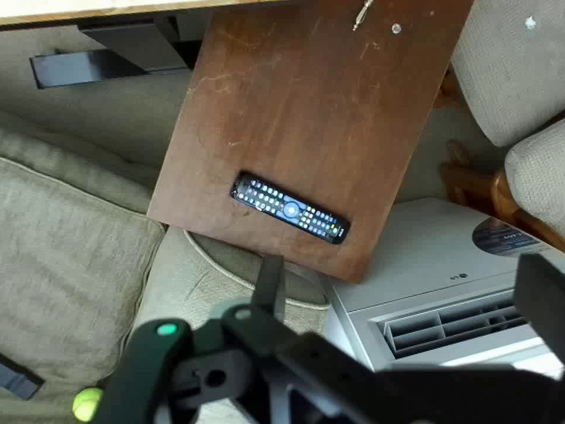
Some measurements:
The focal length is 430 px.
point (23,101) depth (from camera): 114 cm
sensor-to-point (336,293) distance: 73 cm
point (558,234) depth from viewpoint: 80 cm
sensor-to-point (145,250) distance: 89 cm
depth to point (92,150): 104 cm
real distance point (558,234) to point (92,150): 102 cm
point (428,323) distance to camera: 60 cm
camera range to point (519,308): 15 cm
